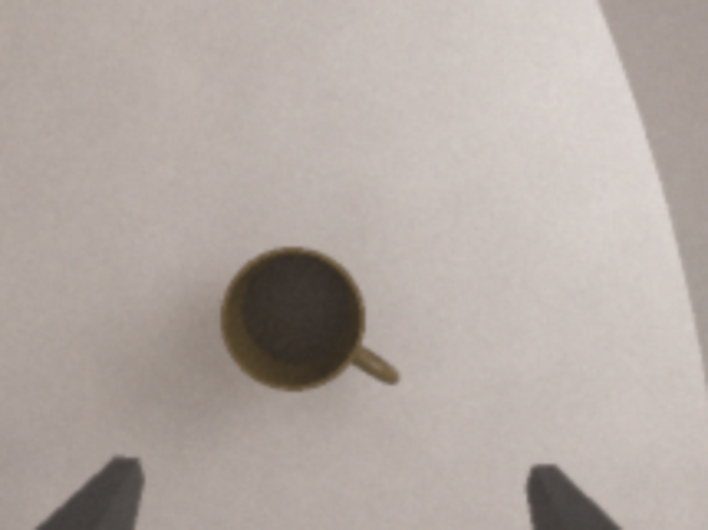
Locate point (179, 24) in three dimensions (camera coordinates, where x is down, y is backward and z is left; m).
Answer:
(-0.178, -0.422, 0.130)

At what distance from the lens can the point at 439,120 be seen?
17.13 inches

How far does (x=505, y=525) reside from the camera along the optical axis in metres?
0.436

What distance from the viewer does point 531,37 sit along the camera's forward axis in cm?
44.1

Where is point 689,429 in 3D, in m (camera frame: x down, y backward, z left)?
(0.140, -0.449, -0.278)

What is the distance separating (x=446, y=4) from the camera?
43.7 cm

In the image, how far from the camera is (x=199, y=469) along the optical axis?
16.54 inches

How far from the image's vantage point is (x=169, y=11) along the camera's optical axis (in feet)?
1.381

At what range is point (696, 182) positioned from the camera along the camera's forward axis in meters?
1.207

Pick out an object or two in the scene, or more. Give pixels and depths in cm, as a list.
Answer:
- mug [298,320]: 42.2 cm

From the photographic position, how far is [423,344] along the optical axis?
17.03 inches
